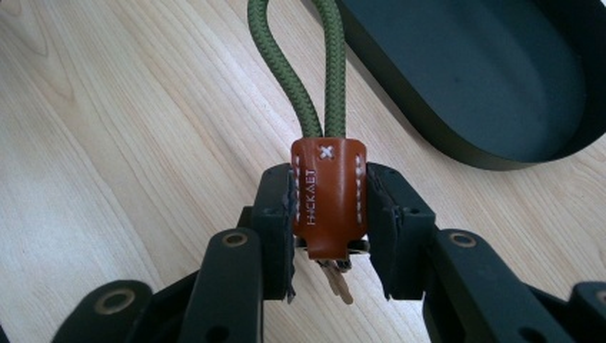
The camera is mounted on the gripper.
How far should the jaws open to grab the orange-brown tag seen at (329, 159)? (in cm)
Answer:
2.1 centimeters.
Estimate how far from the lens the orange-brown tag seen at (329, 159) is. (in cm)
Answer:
9.3 centimeters.
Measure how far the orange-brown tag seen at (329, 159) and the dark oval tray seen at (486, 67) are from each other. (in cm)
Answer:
20.6 centimeters.
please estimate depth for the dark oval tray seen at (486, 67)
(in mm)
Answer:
234 millimeters.
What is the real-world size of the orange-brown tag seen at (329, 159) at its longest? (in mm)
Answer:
36 millimeters.
